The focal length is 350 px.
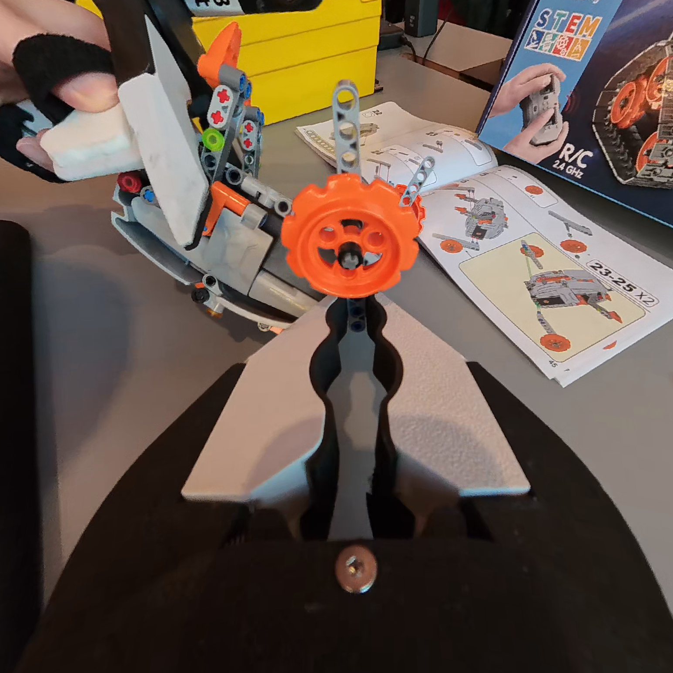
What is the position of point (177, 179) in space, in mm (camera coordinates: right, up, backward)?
(-57, 58, -132)

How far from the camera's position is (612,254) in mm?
223

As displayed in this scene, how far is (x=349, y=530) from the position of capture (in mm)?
149

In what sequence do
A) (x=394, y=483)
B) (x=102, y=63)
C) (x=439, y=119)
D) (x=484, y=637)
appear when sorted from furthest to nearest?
(x=439, y=119)
(x=102, y=63)
(x=394, y=483)
(x=484, y=637)

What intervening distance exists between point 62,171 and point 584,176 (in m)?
0.305

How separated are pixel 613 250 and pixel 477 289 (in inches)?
4.08

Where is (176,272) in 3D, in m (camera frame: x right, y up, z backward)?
(-0.072, 0.030, -0.166)

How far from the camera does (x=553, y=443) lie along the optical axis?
0.070 meters

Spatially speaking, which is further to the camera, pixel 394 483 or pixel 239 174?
pixel 239 174

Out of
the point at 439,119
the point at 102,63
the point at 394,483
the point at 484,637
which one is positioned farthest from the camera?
the point at 439,119

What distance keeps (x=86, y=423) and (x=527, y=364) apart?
0.772 ft

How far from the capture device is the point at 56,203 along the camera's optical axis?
0.336m

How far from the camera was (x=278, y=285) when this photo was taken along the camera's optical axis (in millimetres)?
160

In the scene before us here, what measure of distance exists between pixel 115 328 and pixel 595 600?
0.258 metres

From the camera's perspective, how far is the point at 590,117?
0.735ft

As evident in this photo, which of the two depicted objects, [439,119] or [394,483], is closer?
[394,483]

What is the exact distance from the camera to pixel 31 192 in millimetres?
352

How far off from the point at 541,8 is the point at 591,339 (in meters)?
0.243

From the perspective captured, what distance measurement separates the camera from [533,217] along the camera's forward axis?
24.8 cm

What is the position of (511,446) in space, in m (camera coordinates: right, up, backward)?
(0.036, -0.023, -0.070)

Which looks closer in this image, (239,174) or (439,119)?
(239,174)

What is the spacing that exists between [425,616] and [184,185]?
0.144 metres

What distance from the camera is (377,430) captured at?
6.38 inches
